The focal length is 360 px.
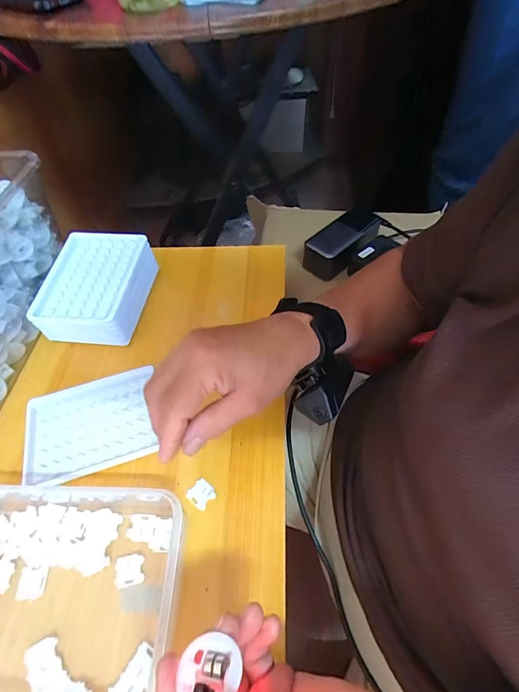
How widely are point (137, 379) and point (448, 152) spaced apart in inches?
25.72

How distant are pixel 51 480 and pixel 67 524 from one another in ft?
0.145

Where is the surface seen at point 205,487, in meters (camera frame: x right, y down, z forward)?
(-0.048, 0.124, 0.313)

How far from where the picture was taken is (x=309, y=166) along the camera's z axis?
1257 mm

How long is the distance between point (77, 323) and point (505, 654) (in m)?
0.407

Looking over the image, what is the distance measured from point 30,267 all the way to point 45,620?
0.337 meters

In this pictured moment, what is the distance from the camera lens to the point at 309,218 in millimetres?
663

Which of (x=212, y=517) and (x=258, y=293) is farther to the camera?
(x=258, y=293)

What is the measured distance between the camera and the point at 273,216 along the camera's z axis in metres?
0.670

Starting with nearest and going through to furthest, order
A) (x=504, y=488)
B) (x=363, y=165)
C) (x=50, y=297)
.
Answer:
1. (x=504, y=488)
2. (x=50, y=297)
3. (x=363, y=165)

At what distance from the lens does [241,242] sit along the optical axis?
122.6 centimetres

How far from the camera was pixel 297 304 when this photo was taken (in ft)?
1.037

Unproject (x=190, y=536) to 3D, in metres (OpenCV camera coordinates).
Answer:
(-0.056, 0.155, 0.290)

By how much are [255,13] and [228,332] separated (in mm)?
341

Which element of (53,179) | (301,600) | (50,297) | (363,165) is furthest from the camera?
(53,179)

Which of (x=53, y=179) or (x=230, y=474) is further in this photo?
(x=53, y=179)

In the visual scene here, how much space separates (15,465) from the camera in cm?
33.7

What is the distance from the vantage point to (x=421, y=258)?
30.7cm

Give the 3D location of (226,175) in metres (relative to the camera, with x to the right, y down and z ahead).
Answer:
(-0.116, -0.608, 1.273)

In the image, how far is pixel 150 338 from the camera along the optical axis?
49.3cm

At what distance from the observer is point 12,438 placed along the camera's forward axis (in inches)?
13.94

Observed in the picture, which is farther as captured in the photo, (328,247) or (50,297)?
(328,247)

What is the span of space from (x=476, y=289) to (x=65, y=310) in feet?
1.241
